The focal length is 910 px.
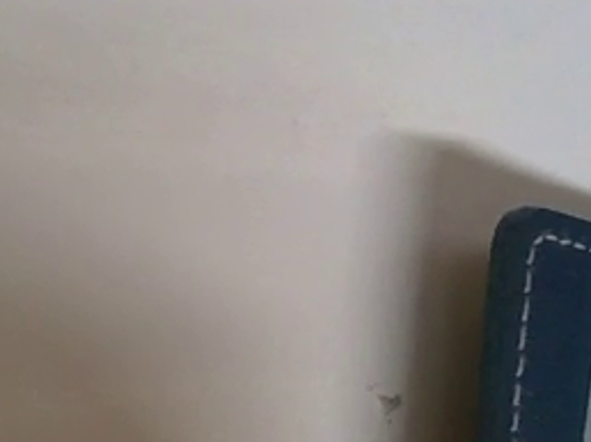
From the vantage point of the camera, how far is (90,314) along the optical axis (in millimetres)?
86

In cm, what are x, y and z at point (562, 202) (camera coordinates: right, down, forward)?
(3.5, -0.2, 12.1)

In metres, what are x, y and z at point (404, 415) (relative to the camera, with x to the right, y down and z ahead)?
(0.013, 0.023, 0.104)

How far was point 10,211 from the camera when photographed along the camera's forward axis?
8.3 cm

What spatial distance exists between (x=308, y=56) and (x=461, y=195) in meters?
0.026

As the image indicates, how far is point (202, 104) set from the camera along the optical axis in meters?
0.095

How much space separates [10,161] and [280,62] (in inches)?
1.26

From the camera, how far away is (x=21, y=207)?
0.084 m

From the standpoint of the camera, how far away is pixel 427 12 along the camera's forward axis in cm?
11.2

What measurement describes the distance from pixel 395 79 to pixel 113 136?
1.42 inches

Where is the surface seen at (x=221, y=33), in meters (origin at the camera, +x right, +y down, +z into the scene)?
(-0.008, -0.020, 0.097)

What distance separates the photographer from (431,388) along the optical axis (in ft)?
0.350

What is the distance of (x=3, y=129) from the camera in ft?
0.275

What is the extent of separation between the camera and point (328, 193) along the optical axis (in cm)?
10.2

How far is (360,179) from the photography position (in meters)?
0.104

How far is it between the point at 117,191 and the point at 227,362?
2.1 centimetres

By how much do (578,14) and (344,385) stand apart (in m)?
0.061
